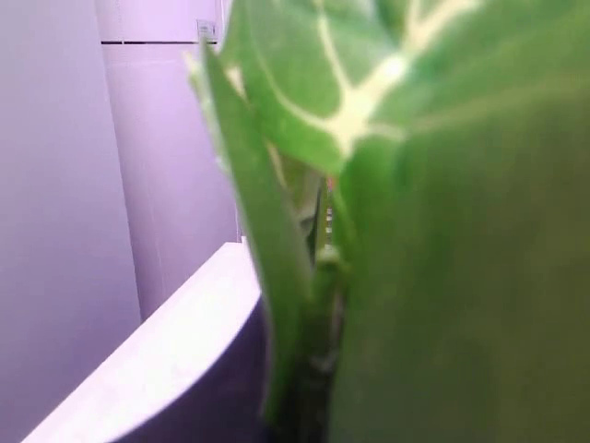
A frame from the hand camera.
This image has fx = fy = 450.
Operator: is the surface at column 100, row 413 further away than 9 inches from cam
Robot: yes
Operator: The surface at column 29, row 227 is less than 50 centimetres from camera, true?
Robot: no
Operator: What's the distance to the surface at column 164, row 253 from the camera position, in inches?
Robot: ~49.2 inches
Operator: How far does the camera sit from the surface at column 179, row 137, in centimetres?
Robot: ~129.8 centimetres
